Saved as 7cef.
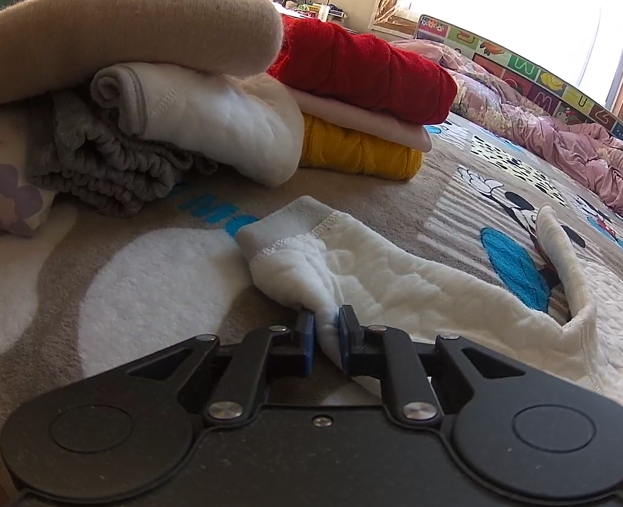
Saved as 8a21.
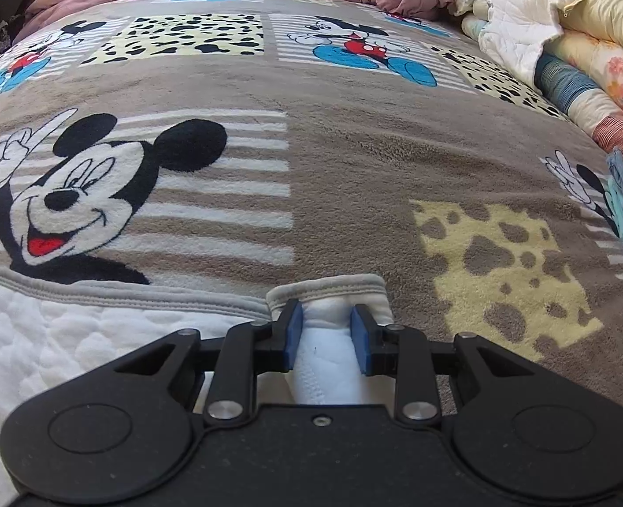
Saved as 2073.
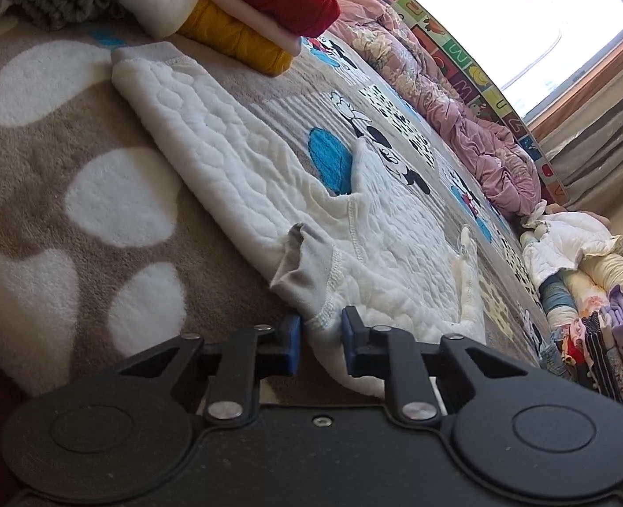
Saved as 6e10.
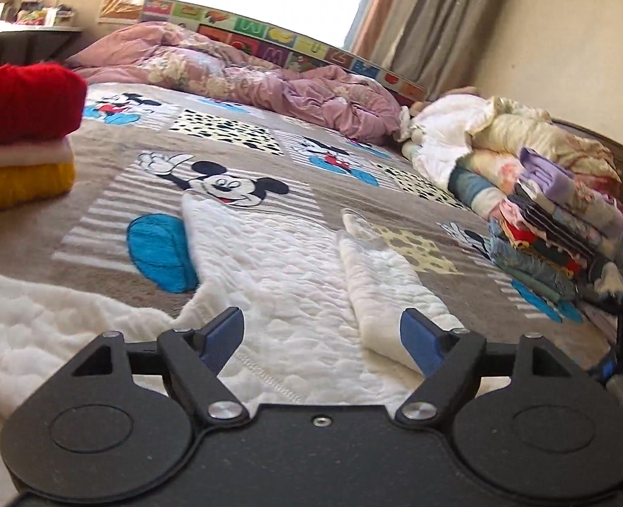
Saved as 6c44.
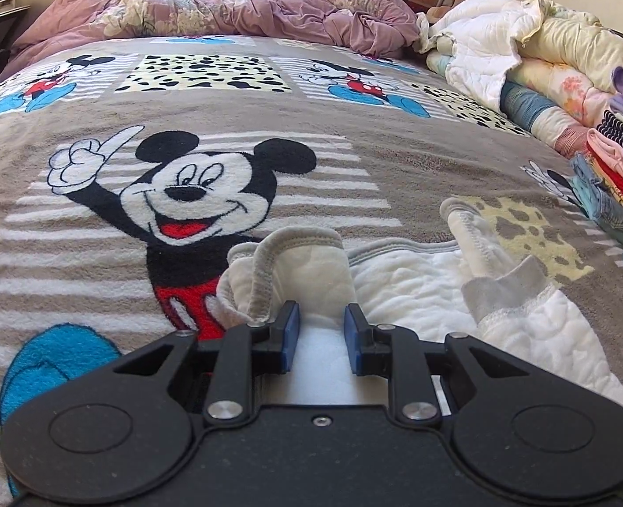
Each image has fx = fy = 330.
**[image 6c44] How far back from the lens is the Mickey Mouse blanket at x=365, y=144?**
about 32.3 centimeters

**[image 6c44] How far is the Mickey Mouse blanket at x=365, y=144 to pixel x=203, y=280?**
about 23.4 centimeters

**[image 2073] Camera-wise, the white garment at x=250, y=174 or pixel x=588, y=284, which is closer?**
the white garment at x=250, y=174

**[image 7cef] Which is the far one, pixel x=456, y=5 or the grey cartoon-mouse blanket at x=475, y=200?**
pixel x=456, y=5

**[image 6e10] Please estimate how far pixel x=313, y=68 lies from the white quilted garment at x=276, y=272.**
about 161.1 centimeters

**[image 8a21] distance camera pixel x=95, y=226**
about 15.7 centimeters

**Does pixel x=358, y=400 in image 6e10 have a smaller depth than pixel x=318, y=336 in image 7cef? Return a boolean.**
false

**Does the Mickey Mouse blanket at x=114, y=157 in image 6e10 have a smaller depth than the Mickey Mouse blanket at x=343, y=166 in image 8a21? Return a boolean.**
false

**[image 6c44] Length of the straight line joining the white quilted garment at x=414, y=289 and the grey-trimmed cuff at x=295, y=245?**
about 6.2 centimeters

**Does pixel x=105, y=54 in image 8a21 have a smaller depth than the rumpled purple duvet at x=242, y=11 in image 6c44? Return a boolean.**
true

